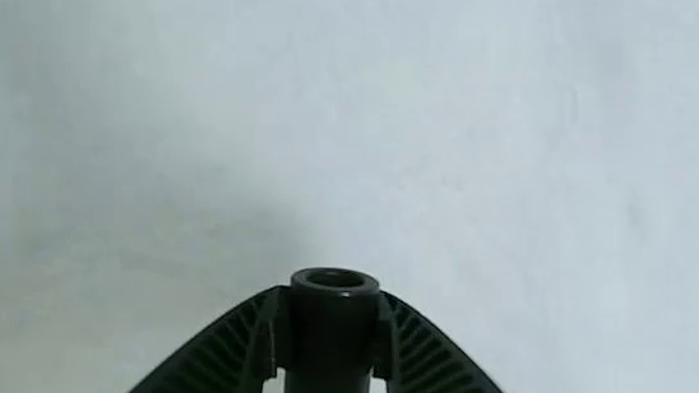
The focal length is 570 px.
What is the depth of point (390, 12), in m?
0.150
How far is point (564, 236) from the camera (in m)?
0.153
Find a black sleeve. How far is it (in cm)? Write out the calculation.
Pixel: (328, 359)
Edge pixels: (285, 358), (374, 364)
Apparent size = √((374 − 285)² + (364 − 358)²) = 89 px
Physical size ≈ 2.0 cm
Depth = focal length × physical size / apparent size = 570 × 2.0 / 89 = 12.8 cm
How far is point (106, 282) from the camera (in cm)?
16.1
